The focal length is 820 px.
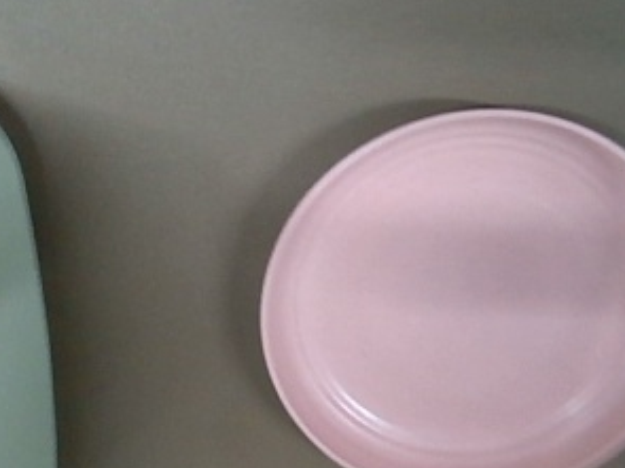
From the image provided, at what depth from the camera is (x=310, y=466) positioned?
0.430 meters

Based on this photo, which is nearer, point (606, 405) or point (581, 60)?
point (581, 60)

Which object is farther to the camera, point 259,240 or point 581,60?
point 259,240

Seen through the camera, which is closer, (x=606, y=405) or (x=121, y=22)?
(x=121, y=22)

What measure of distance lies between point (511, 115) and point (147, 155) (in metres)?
0.160

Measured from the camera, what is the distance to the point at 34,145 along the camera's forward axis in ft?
1.236

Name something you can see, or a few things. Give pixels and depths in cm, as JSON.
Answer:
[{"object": "pink plate", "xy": [484, 301], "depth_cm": 38.6}]

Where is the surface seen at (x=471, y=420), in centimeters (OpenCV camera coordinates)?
(8.1, 9.5, 40.6)

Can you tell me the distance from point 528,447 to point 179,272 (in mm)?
196

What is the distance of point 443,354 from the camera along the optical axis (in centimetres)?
39.5

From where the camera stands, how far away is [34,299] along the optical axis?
1.221ft

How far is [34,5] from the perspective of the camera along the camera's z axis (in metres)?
0.356

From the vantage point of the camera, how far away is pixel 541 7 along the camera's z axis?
13.59 inches

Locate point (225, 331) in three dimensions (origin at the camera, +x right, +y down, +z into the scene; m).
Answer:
(-0.042, 0.049, 0.405)

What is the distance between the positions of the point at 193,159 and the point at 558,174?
0.161 meters

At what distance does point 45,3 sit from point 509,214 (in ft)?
0.709

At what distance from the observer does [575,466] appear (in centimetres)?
39.8

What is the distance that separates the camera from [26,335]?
0.361 m
